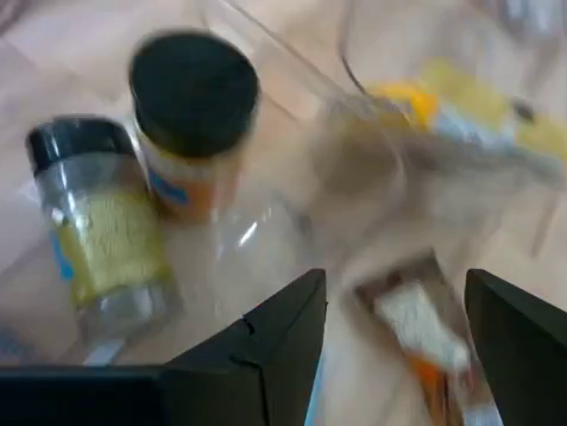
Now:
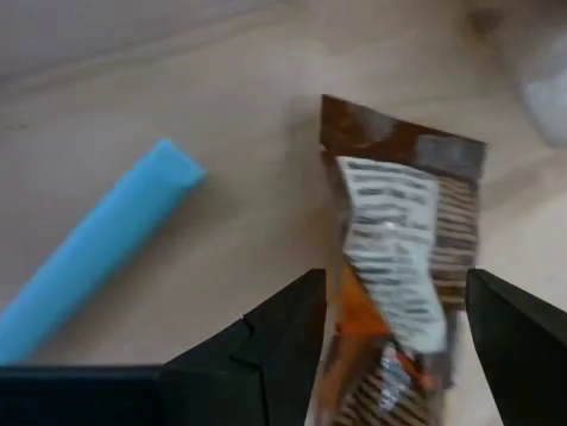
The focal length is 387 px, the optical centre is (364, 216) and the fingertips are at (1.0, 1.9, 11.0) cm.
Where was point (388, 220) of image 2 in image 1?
[409, 313]
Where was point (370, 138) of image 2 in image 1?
[381, 287]
